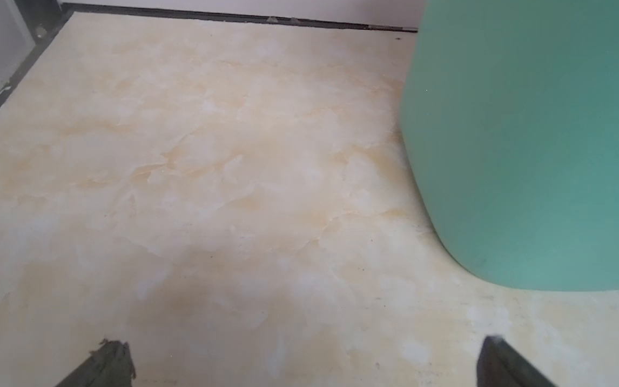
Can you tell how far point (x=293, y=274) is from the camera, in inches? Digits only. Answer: 9.1
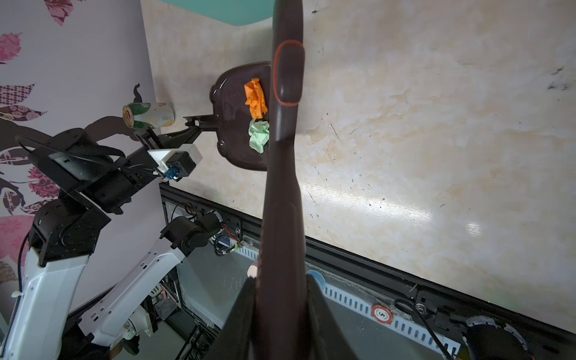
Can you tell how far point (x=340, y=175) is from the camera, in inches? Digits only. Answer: 15.1
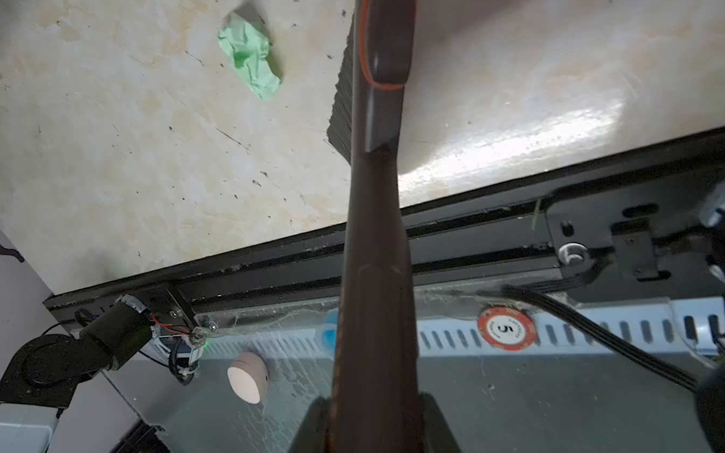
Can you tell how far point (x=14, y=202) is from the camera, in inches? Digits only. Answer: 20.3
